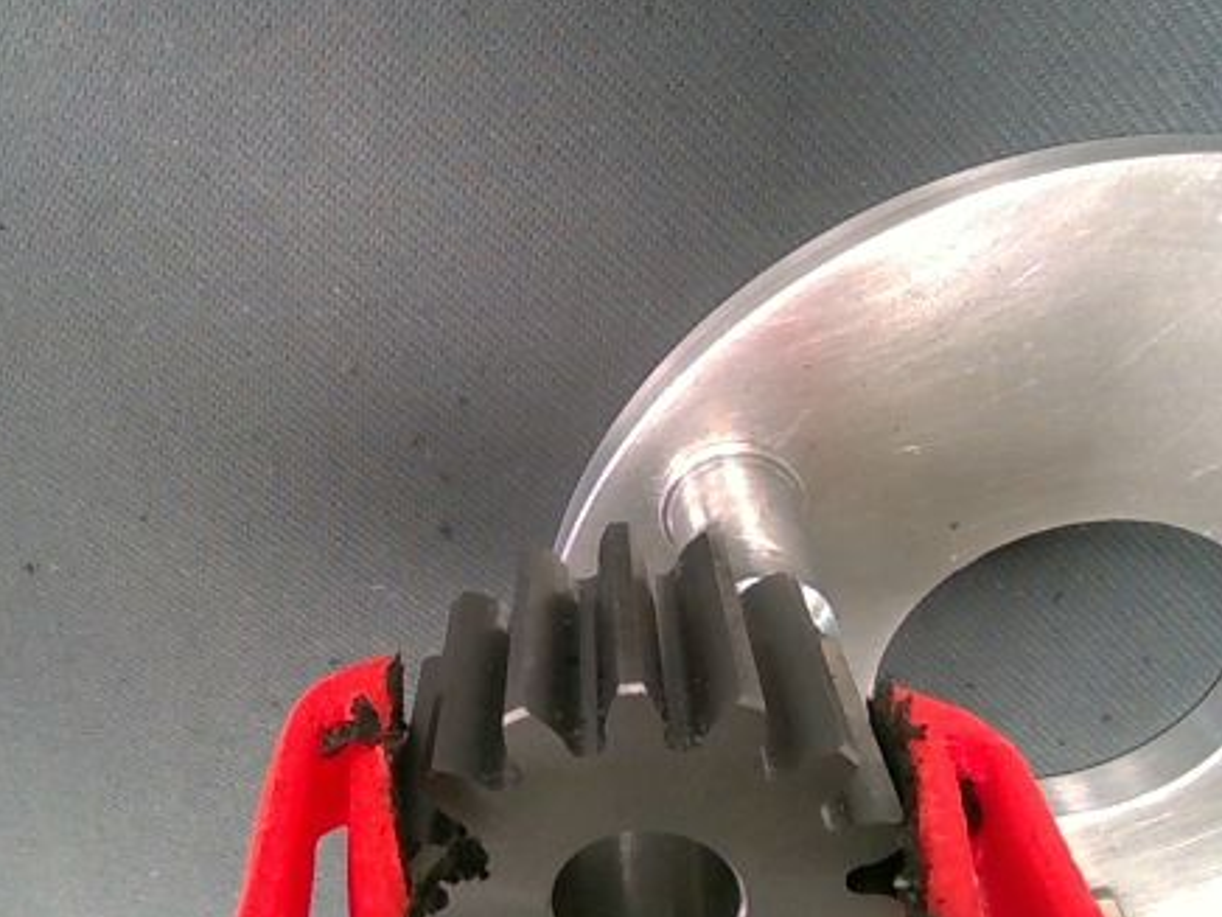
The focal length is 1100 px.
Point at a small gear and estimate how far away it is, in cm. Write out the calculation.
Position in the image: (654, 752)
Edge pixels: (407, 799), (895, 799)
Size in the image = 895 − 407 = 488 px
Actual size ≈ 3.6 cm
Distance = focal length × actual size / size in the image = 1100 × 3.6 / 488 = 8.1 cm
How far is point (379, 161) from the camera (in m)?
0.121
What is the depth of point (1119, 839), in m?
0.150
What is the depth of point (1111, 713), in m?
0.153
